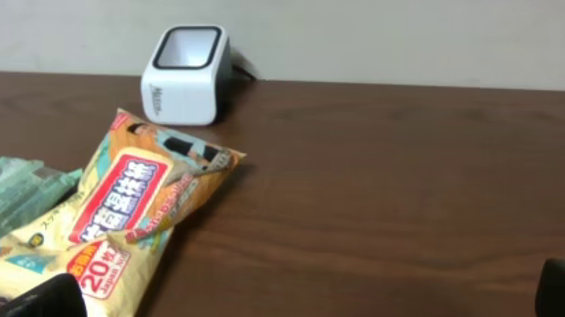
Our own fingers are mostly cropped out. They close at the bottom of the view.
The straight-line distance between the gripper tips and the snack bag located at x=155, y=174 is 27.2 cm.
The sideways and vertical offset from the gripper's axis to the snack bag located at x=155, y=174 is 11.4 cm left and 9.0 cm down.
